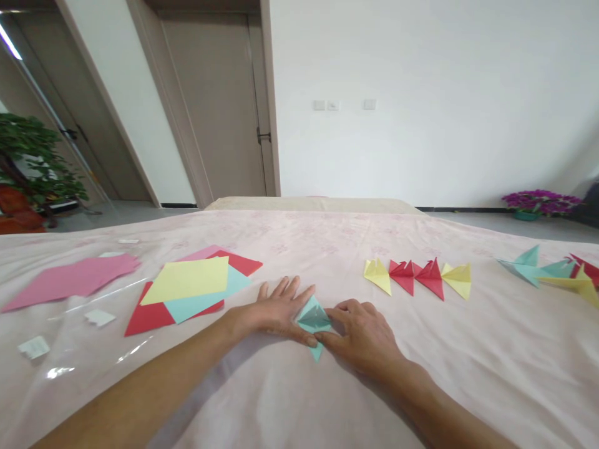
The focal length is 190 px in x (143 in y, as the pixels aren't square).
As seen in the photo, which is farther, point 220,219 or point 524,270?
point 220,219

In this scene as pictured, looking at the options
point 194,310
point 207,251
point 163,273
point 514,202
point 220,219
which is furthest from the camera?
point 514,202

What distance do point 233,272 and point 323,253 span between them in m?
0.241

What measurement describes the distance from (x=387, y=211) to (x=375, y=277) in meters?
0.534

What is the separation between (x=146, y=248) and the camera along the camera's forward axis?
585 millimetres

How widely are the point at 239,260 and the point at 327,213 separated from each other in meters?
0.469

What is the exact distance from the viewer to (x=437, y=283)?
0.429 metres

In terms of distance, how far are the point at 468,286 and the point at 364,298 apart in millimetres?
241

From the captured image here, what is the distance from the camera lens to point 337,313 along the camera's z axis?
1.053 ft

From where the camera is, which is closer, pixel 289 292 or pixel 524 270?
pixel 289 292

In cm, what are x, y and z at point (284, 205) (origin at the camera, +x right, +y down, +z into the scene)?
(-7.0, -12.6, 94.6)

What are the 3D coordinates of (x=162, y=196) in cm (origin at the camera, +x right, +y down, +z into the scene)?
(-143.3, -39.5, 209.5)

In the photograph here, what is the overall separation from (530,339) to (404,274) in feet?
0.706

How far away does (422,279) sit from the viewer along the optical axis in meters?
0.444

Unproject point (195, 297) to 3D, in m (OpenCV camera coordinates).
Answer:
(-0.207, 0.194, 0.402)

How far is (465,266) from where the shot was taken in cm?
42.3

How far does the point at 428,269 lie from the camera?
0.435 m

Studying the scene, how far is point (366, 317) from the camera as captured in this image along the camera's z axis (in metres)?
0.302

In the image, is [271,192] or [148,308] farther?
[271,192]

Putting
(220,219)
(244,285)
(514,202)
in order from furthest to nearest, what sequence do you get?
(514,202)
(220,219)
(244,285)

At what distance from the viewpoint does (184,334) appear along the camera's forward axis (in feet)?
1.079

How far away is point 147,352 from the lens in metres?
0.302

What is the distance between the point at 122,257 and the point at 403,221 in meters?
0.931
